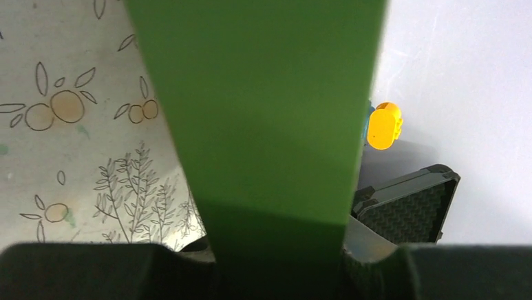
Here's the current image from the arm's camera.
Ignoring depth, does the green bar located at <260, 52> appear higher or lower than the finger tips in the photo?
Higher
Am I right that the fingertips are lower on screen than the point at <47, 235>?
No
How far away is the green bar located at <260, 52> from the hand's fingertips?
Approx. 11.3 centimetres
